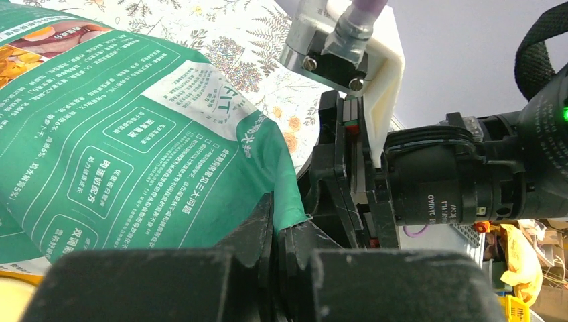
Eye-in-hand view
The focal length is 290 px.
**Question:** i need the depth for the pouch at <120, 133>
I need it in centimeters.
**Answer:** 17.0 centimeters

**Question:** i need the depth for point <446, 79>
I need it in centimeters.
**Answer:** 56.7 centimeters

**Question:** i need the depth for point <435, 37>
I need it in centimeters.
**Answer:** 51.3 centimeters

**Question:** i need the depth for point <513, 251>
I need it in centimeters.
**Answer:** 217.3 centimeters

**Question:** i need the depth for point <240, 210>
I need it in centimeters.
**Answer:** 15.4 centimeters

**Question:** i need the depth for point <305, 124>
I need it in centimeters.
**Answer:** 53.4 centimeters

